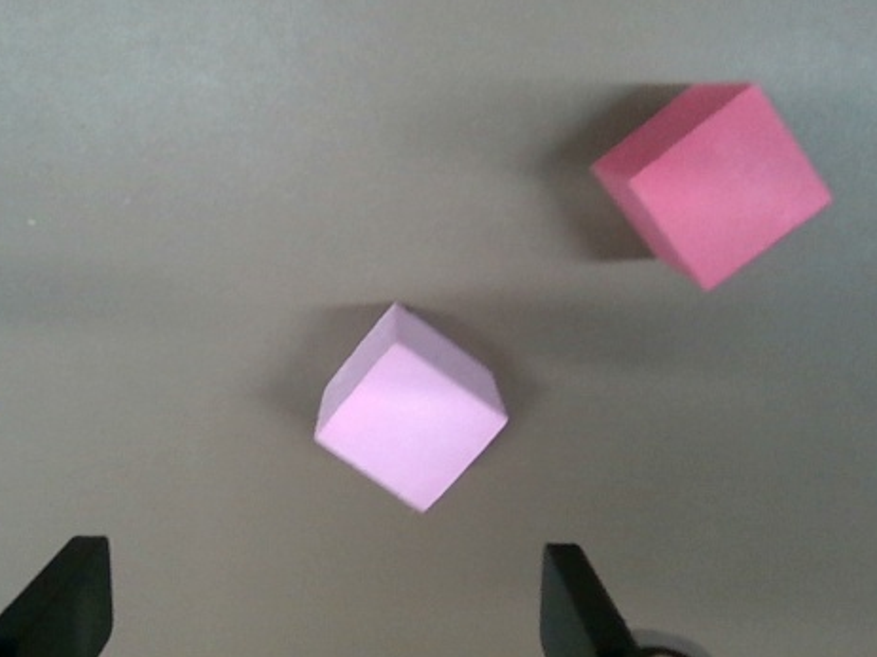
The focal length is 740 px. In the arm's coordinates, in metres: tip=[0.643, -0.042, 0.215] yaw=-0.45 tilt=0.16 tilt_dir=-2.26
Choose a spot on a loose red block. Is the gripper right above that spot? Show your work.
Loose red block: at (713, 180)
Spot straight below the gripper: (369, 319)
Offset right in the image ≈ 0.143 m
Offset up in the image ≈ 0.074 m
Image right, in the arm's axes = (cos(yaw), sin(yaw)) = (cos(-0.45), sin(-0.45)) = (0.900, -0.435)
Image up, in the arm's axes = (-sin(yaw), cos(yaw)) = (0.435, 0.900)
Move = offset right * image right + offset up * image up = 0.143 * (0.900, -0.435) + 0.074 * (0.435, 0.900) = (0.161, 0.004) m
Goal = tip + move = (0.643, -0.042) + (0.161, 0.004) = (0.804, -0.038) m
Length of the move = sqrt(0.161^2 + 0.004^2) = 0.161 m
Lined up (within 0.02 m)? 0.161 >= 0.02, so no
